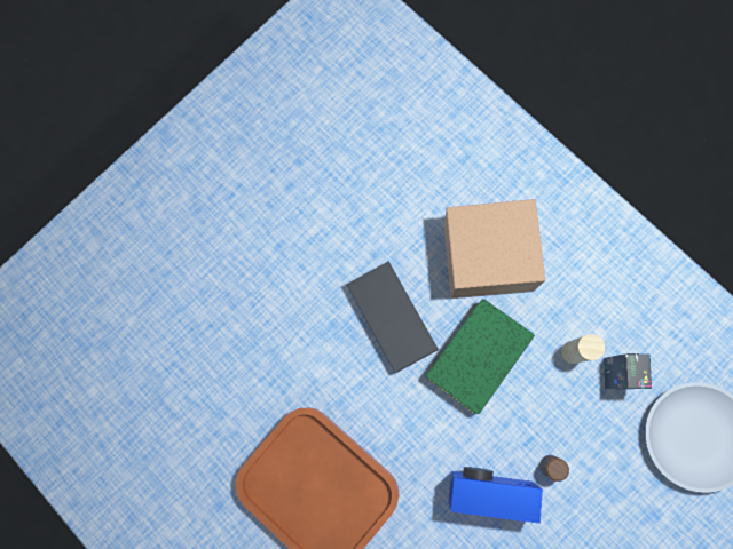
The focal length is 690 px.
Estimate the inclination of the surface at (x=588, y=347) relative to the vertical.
90°
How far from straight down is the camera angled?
11°
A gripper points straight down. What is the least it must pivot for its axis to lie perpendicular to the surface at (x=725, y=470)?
45°
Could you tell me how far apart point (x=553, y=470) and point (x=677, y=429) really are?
12.2 cm
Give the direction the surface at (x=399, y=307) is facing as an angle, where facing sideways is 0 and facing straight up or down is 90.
90°
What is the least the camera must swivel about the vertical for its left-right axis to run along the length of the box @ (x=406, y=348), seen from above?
62°
